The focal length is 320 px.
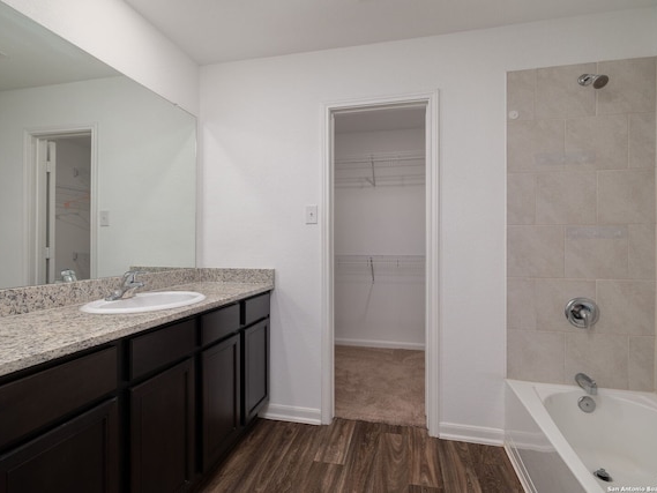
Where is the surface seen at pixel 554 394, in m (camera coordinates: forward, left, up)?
(1.64, -1.18, -0.77)

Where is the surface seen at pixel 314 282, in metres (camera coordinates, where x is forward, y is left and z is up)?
(2.03, 0.09, -0.23)

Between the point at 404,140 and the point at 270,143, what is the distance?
182cm

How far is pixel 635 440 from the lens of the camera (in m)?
1.52

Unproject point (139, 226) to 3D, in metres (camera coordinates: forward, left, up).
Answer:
(1.86, 1.08, 0.11)

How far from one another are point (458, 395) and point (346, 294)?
1.90 meters

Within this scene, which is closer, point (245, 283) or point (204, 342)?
point (204, 342)

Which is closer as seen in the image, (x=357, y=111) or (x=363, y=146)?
(x=357, y=111)

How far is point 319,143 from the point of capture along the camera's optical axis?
2.01 meters

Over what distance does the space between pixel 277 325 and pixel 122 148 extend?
4.39 feet

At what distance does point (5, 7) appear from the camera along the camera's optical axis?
1.23m

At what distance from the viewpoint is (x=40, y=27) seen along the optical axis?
1342 millimetres

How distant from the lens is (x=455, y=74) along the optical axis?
72.0 inches

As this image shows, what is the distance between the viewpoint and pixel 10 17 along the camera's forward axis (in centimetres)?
126

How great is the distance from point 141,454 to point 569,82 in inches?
102

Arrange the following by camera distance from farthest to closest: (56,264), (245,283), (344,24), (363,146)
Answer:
(363,146) > (245,283) > (344,24) > (56,264)

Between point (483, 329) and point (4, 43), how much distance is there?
99.0 inches

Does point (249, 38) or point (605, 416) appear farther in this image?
point (249, 38)

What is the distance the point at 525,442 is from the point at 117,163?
2.48 m

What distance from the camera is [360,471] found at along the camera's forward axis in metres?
1.59

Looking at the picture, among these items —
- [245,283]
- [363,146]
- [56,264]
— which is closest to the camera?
[56,264]

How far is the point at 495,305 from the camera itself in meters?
1.80

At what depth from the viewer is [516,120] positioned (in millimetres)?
1752
